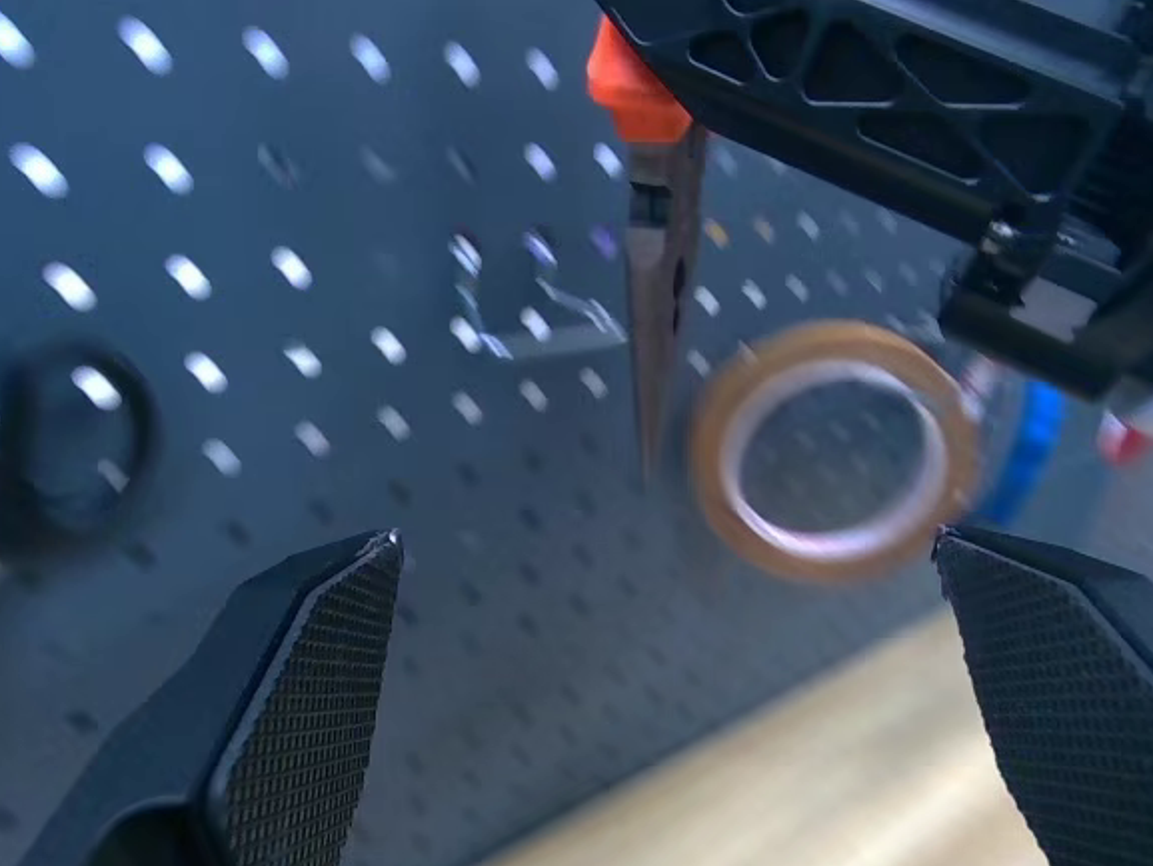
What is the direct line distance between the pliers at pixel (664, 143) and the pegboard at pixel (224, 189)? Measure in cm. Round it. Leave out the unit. 11
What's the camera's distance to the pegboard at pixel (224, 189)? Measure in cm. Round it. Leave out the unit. 18
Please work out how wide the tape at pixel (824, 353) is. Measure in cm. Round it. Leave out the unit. 10
